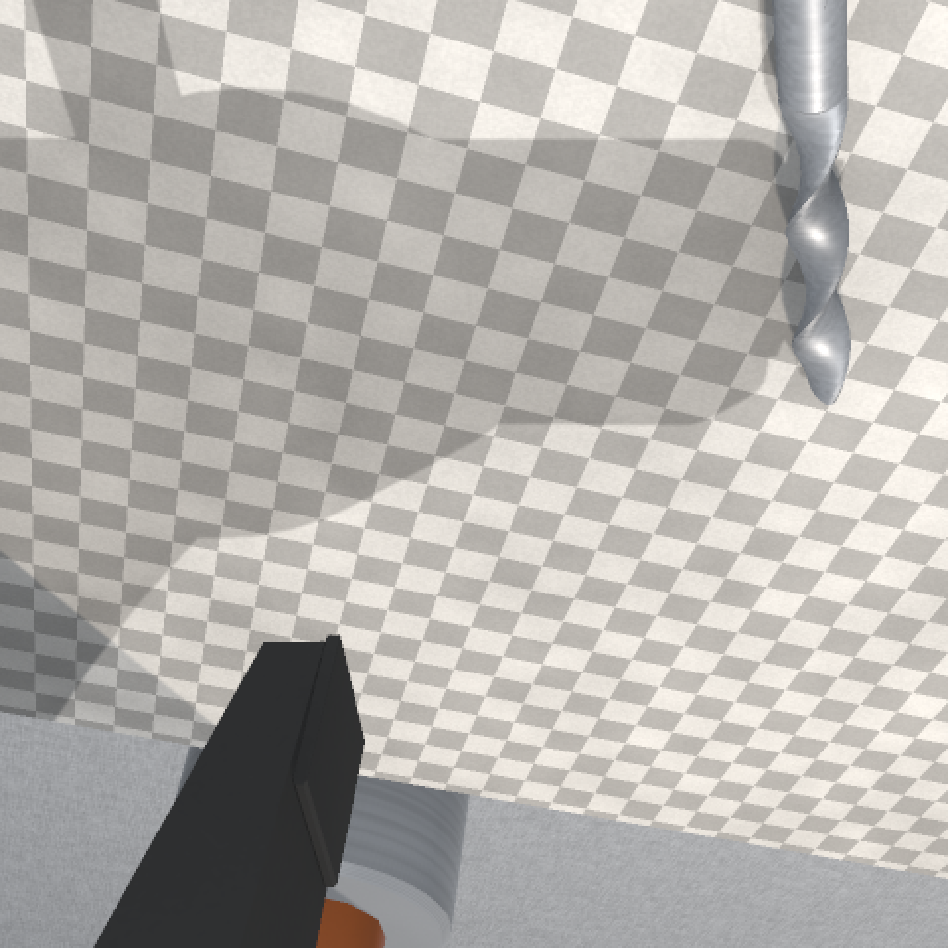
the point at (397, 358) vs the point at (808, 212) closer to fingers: The point at (808, 212)
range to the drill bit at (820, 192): 24.4 centimeters
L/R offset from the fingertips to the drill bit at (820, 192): 1.2 centimeters to the right
